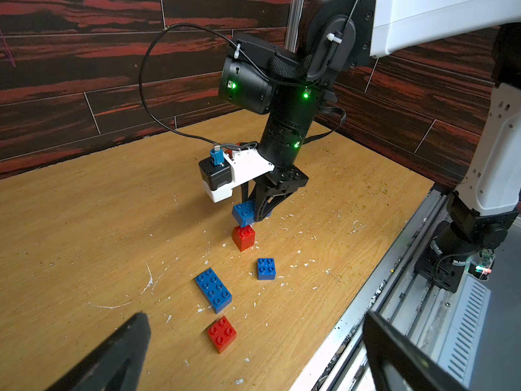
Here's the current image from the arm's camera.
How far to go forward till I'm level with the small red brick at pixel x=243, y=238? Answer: About 27.8 centimetres along the axis.
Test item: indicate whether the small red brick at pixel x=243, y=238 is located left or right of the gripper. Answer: Pretty sure it's left.
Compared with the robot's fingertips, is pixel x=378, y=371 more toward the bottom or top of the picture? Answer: Pixel x=378, y=371 is closer to the bottom edge than the robot's fingertips.
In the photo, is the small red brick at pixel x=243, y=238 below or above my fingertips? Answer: In the photo, the small red brick at pixel x=243, y=238 is above the fingertips.
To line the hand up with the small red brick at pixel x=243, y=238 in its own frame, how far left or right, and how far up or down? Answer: Move 1.4 centimetres to the left and 16.6 centimetres down.
